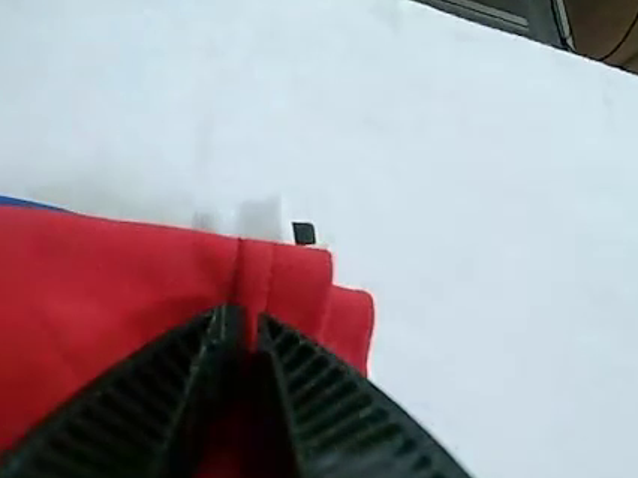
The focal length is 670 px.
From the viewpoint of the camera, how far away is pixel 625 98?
0.325 meters

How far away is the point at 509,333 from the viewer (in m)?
0.243

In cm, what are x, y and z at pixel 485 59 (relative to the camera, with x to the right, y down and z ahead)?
(7.1, -7.6, 29.2)

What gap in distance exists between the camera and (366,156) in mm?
242

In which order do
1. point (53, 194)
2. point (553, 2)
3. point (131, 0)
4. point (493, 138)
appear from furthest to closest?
point (553, 2) → point (493, 138) → point (131, 0) → point (53, 194)

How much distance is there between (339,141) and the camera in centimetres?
23.9

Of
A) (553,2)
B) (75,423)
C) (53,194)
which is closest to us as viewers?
(75,423)

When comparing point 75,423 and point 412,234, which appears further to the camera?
point 412,234

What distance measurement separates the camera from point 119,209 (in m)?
0.192

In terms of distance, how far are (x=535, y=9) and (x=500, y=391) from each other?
5.033 feet

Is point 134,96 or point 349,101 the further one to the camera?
point 349,101

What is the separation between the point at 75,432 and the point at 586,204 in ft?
0.793

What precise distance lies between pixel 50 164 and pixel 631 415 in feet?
0.715

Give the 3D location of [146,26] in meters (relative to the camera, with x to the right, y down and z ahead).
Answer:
(-0.057, -0.070, 0.219)

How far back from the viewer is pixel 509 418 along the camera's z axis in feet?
0.751

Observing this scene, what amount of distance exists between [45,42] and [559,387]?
20.5 cm

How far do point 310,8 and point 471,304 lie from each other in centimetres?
12.5

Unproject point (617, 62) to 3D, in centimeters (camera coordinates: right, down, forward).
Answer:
(61.5, -36.5, 143.7)

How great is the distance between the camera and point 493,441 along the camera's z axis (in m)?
0.223

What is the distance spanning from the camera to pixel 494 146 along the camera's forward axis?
0.899 ft

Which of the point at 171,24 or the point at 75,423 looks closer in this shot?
the point at 75,423

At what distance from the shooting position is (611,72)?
0.327m
